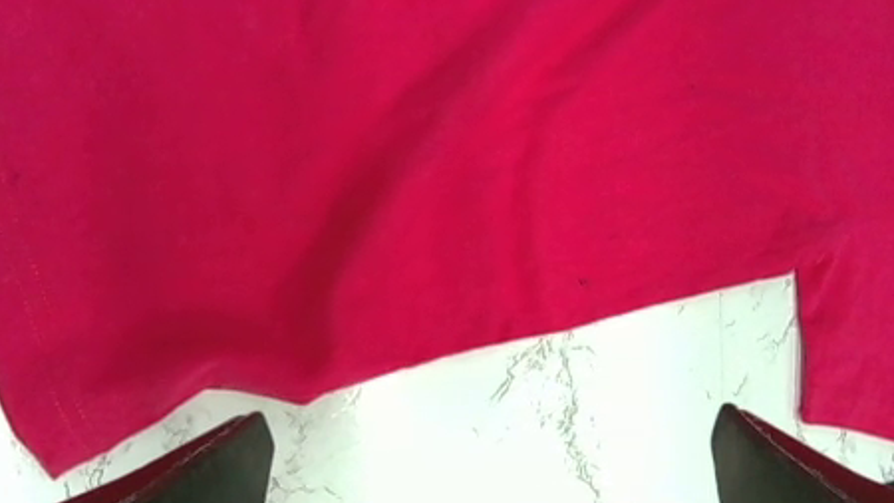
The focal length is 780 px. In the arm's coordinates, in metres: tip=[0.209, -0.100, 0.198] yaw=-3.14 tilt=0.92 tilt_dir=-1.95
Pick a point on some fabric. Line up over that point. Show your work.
Fabric: at (293, 126)
Going straight down, the gripper lands at: (295, 359)
Offset right in the image ≈ 0.001 m
Offset up in the image ≈ 0.094 m
Image right, in the arm's axes = (cos(yaw), sin(yaw)) = (cos(-3.14), sin(-3.14)) = (-1.000, -0.002)
Image up, in the arm's axes = (-sin(yaw), cos(yaw)) = (0.002, -1.000)
Move = offset right · image right + offset up · image up = 0.001 · (-1.000, -0.002) + 0.094 · (0.002, -1.000) = (-0.001, -0.094) m
Target = tip + move = (0.209, -0.100) + (-0.001, -0.094) = (0.208, -0.194) m
Length of the move = √((-0.001)² + (-0.094)²) = 0.094 m
Lined up to begin with (within 0.02 m)? 0.094 ≥ 0.02, so no
